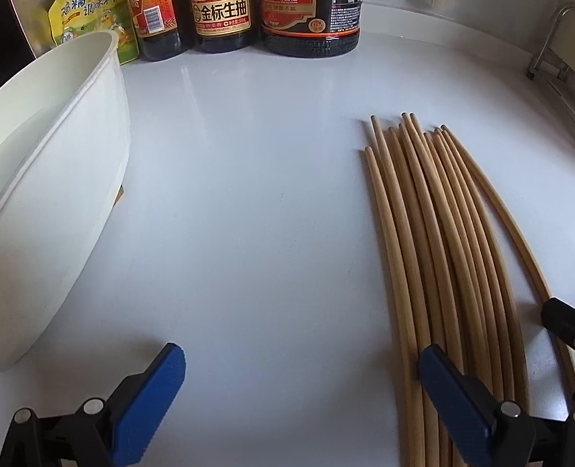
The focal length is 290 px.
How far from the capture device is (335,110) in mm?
197

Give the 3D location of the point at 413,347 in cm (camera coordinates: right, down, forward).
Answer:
(5.5, 4.9, 11.2)

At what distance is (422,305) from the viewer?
0.121m

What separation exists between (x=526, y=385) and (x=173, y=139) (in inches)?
10.29

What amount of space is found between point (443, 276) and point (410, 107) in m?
0.146

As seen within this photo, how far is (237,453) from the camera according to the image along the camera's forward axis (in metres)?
0.095

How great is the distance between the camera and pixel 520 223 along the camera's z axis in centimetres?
14.7

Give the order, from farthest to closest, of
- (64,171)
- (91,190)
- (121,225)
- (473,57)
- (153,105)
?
(473,57)
(153,105)
(121,225)
(91,190)
(64,171)

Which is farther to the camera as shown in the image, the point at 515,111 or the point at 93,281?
the point at 515,111

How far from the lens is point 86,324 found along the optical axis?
0.405 ft

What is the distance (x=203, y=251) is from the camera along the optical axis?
0.143 metres

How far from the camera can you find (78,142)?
0.325 feet

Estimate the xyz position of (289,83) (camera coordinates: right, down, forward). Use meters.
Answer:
(0.000, -0.124, 0.218)

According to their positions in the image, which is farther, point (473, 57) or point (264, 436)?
point (473, 57)

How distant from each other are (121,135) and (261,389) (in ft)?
0.510

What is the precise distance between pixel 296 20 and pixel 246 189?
175 mm

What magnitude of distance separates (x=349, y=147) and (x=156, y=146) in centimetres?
13.1

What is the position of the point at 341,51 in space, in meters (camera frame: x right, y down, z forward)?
(0.049, -0.179, 0.242)

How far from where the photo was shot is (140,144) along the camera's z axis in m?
0.189

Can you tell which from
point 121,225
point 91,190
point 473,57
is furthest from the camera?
point 473,57

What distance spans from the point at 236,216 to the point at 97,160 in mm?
80

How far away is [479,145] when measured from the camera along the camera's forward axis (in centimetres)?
18.3

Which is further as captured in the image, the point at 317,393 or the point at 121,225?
the point at 121,225
